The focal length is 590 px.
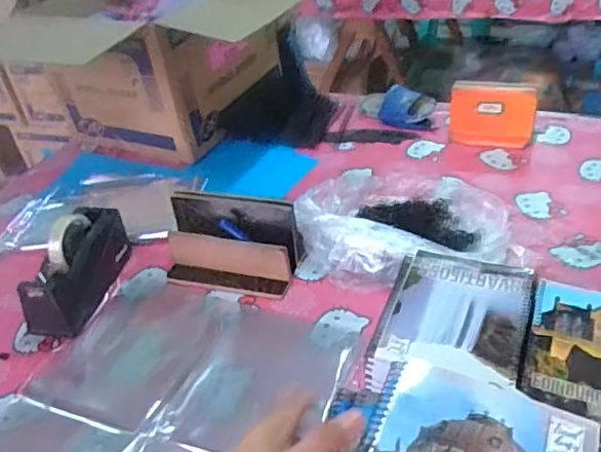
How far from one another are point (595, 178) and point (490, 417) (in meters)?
0.803

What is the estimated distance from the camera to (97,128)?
1.335 meters

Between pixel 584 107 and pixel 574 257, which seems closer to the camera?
pixel 574 257

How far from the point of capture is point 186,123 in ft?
3.974

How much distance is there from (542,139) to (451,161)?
20.0cm

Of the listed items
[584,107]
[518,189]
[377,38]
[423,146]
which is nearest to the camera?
[518,189]

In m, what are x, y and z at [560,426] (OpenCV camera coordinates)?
(0.184, 0.142, 0.413)

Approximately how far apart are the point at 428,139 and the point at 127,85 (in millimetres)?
642

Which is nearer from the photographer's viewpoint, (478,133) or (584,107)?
(478,133)

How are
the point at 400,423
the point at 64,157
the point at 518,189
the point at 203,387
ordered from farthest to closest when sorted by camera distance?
the point at 64,157 → the point at 518,189 → the point at 203,387 → the point at 400,423

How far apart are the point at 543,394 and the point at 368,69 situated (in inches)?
93.31

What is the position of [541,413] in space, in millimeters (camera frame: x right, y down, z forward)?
(173, 135, 422)

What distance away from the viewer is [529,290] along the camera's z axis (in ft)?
2.318

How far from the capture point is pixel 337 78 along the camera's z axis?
2.745 m

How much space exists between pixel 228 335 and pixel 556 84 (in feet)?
6.442

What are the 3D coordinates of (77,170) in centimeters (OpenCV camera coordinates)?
(-47.9, -12.0, 125.7)

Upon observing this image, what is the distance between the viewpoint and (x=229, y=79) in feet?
4.375

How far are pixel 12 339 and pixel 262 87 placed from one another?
0.878 meters

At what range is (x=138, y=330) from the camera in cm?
87.2

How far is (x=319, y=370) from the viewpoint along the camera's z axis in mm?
752

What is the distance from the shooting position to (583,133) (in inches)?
47.42

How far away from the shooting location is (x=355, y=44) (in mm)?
2725

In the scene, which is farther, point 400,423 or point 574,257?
point 574,257
